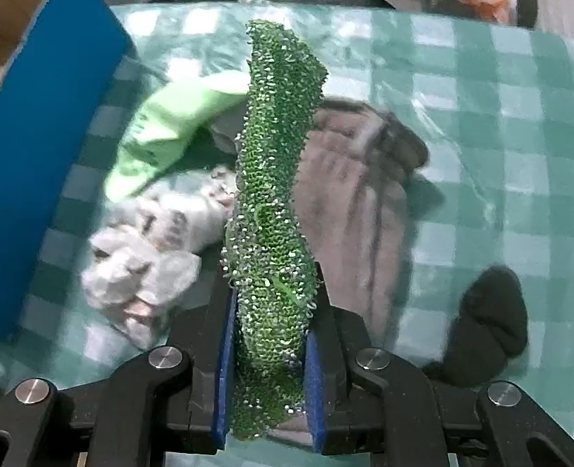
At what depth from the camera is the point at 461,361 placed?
0.733 feet

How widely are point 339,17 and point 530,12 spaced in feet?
2.809

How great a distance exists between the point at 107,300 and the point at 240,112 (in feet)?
0.497

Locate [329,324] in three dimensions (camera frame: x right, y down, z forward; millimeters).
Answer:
(10, 21, 98)

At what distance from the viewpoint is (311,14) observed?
1.108ft

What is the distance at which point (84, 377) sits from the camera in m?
0.289

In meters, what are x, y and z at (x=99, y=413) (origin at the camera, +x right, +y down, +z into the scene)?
(-0.031, 0.032, 0.065)

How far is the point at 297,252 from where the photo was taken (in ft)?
0.337

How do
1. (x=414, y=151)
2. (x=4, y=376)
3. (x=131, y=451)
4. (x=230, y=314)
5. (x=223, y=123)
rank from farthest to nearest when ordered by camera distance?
(x=4, y=376) → (x=223, y=123) → (x=414, y=151) → (x=230, y=314) → (x=131, y=451)

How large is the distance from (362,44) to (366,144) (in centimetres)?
14.4

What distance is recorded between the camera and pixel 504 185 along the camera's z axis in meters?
0.274

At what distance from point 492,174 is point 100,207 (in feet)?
0.977

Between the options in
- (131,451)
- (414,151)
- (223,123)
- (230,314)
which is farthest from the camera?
(223,123)

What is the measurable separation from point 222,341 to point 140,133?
25.1cm

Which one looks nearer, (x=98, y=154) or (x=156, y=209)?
(x=156, y=209)

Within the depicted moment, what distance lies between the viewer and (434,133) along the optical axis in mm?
293

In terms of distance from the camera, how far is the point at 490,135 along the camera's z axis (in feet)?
0.934

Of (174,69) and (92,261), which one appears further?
(174,69)

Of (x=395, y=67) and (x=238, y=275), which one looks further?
(x=395, y=67)

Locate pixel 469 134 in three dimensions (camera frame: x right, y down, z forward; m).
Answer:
(0.133, -0.067, 0.288)

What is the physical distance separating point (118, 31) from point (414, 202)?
0.300 metres

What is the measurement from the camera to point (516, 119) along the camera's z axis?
28.3 cm

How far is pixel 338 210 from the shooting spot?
0.246 metres
